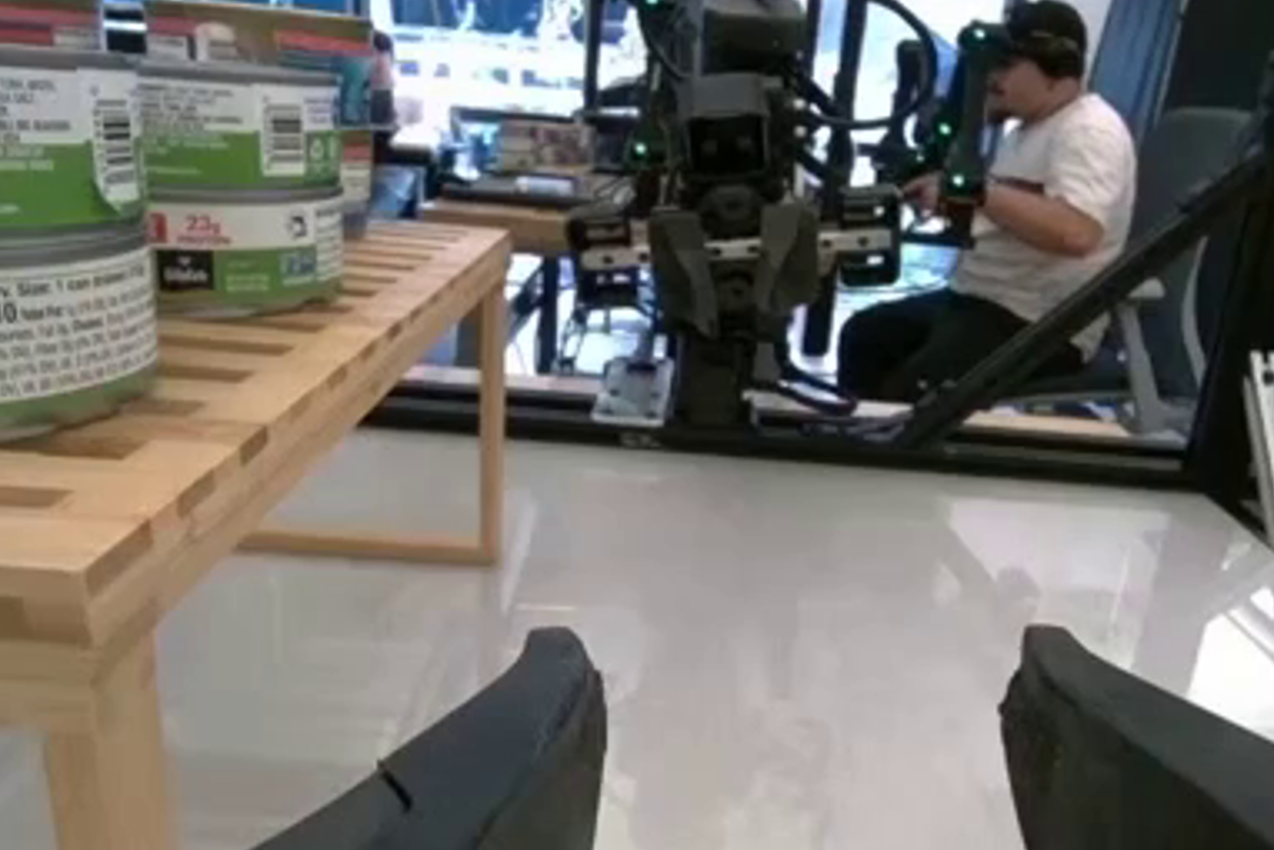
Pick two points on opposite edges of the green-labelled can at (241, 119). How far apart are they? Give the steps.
Actual span: about 3.4 cm
Endpoints: (240, 66), (243, 189)
Span in the image = sqrt((243 - 240)^2 + (189 - 66)^2) = 123 px
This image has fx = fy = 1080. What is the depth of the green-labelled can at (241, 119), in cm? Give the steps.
Distance = focal length * actual span / span in the image = 1080 * 3.4 / 123 = 29.9 cm
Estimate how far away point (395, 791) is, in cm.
7.2
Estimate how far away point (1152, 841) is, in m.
0.08
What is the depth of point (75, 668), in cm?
16.3
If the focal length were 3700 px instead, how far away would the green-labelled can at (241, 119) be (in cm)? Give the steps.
Distance = focal length * actual span / span in the image = 3700 * 3.4 / 123 = 102.3 cm
